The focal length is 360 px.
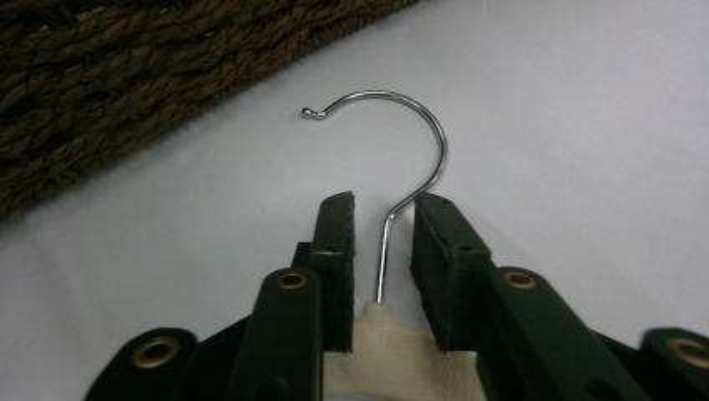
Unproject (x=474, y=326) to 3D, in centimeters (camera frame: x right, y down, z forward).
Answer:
(2.4, 2.5, 7.1)

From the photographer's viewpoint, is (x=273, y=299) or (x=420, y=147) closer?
(x=273, y=299)

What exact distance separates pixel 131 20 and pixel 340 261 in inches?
3.03

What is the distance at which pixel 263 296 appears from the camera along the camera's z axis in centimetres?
6.2

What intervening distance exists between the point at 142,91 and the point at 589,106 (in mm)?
148

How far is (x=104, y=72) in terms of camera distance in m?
0.09

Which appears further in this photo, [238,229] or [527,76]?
[527,76]

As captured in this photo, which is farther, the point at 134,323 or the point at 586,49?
the point at 586,49

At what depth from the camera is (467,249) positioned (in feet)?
0.23

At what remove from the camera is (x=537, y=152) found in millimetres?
123

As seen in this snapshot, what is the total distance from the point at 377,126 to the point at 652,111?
0.10 meters

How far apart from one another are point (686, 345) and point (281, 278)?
0.06 m

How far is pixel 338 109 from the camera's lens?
133 millimetres

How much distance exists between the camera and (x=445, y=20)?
15.1 centimetres

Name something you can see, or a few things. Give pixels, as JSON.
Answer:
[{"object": "curved silver wire hook", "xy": [443, 149]}]

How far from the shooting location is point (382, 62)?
142 millimetres

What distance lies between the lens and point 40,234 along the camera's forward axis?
0.11 metres

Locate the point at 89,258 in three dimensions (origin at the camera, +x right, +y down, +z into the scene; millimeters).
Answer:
(-81, 18, 110)
